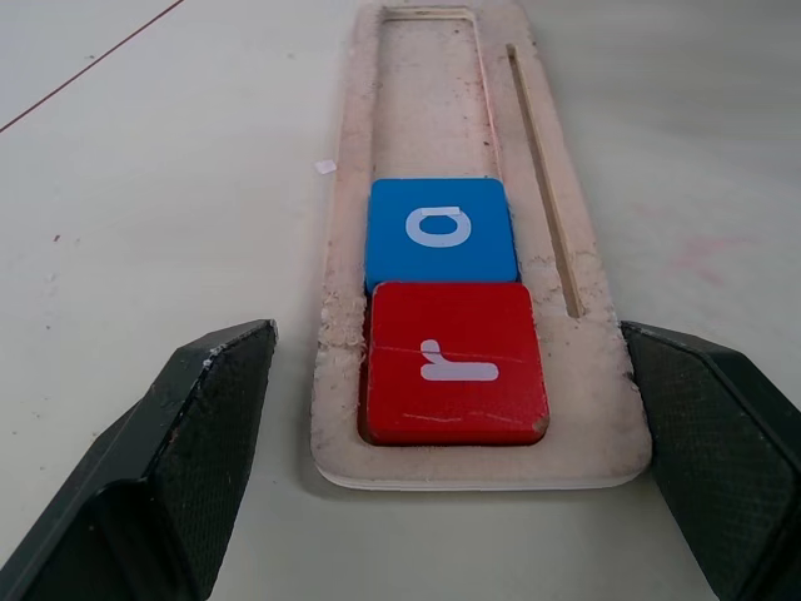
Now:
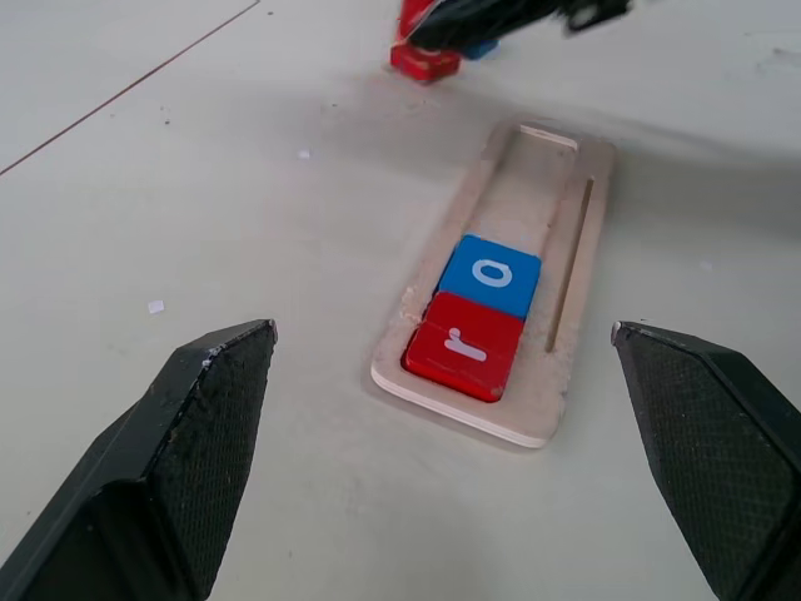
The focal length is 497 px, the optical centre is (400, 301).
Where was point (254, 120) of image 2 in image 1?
out of view
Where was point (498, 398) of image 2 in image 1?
moved
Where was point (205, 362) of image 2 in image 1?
on the gripper
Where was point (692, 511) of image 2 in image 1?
on the gripper
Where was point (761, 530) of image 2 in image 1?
on the gripper
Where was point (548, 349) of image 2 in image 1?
moved
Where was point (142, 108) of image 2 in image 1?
out of view
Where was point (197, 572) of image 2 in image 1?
on the gripper
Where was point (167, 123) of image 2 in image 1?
out of view
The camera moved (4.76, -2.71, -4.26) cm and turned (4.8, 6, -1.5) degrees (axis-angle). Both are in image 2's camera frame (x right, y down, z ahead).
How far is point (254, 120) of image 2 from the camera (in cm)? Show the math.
Match in image 1: out of view, so can't triangulate
Estimated depth ≈ 23.6 cm
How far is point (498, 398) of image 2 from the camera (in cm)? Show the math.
Match in image 1: it moved, so can't triangulate
Estimated depth ≈ 14.8 cm
